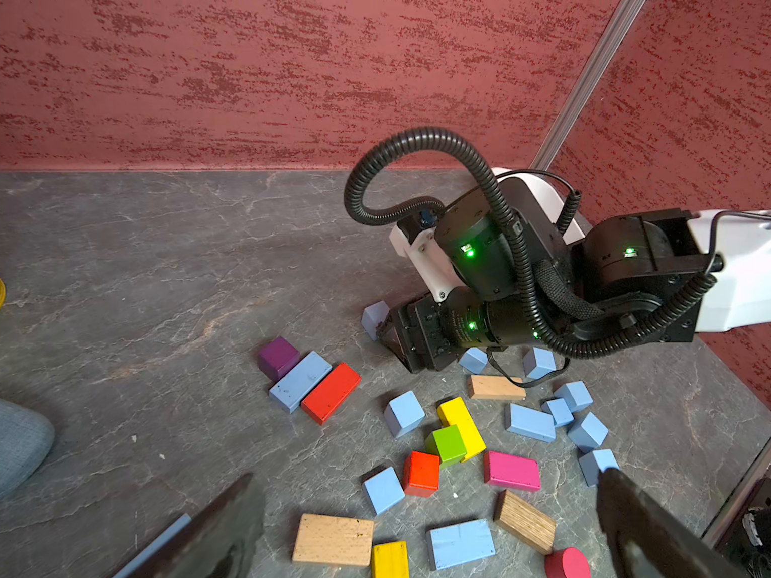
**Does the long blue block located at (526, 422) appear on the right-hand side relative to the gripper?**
yes

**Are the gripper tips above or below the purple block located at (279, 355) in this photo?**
below

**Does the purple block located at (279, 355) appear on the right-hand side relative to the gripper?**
no

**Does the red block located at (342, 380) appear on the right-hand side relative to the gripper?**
no

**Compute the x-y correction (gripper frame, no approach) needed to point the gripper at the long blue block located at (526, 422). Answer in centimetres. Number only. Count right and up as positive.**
(11.7, -22.7)

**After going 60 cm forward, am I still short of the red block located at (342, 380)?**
no

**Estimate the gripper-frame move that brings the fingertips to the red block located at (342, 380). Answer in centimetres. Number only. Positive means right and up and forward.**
(-9.6, -15.6, 22.9)

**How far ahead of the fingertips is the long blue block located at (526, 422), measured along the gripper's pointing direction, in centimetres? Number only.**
24.1

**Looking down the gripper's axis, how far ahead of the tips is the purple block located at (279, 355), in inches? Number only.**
8.8

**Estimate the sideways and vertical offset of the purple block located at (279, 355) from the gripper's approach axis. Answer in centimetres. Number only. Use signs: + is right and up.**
(-15.6, -12.1)

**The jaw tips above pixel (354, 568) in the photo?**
yes

